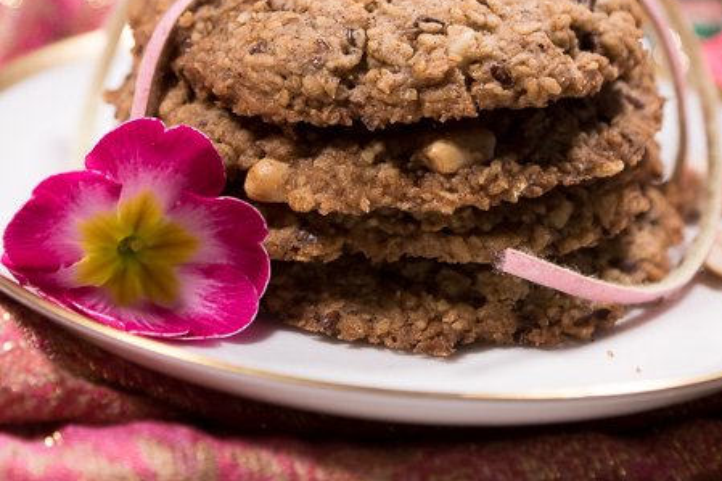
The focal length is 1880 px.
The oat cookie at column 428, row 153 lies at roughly 24 cm from the camera.
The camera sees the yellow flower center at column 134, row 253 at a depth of 25 cm.
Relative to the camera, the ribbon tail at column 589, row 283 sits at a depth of 25 cm.
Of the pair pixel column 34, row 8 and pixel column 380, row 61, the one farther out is pixel column 34, row 8.
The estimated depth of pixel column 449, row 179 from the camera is 24 cm.
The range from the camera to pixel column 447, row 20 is 24 cm.
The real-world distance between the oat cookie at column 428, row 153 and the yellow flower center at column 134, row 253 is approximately 4 cm.
